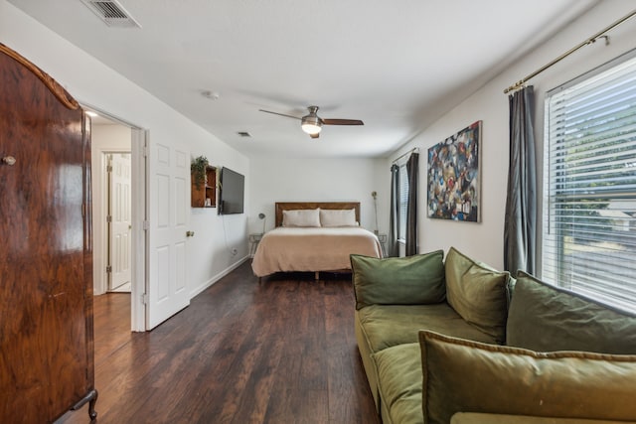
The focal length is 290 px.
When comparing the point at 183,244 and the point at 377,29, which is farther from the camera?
the point at 183,244

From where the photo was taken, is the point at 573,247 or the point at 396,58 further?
the point at 396,58

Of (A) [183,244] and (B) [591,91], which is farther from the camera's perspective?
(A) [183,244]

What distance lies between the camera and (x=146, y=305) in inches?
110

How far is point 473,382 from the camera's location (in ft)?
2.41

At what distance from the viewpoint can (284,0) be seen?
1.58m

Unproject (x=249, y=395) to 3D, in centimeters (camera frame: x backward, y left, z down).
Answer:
(-183, 44, 118)

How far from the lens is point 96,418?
1653 mm

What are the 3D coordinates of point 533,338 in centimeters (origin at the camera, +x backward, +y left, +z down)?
(-124, -93, 55)

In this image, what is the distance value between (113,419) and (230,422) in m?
0.68

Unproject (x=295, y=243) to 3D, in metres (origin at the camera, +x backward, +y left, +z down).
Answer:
(-4.61, 0.36, 0.51)

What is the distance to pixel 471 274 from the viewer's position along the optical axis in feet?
5.97

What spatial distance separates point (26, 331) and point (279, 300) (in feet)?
8.50

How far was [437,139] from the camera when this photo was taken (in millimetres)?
3709

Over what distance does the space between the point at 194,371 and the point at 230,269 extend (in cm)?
325

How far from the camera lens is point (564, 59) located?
1.82 meters

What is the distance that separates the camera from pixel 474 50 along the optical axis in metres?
2.07

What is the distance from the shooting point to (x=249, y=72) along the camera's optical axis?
96.2 inches

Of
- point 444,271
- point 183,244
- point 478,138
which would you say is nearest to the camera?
point 444,271

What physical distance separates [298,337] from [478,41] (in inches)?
108

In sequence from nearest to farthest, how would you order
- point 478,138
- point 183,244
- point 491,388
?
point 491,388, point 478,138, point 183,244

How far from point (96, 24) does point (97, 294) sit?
11.4 ft

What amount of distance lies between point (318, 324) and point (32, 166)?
249 cm
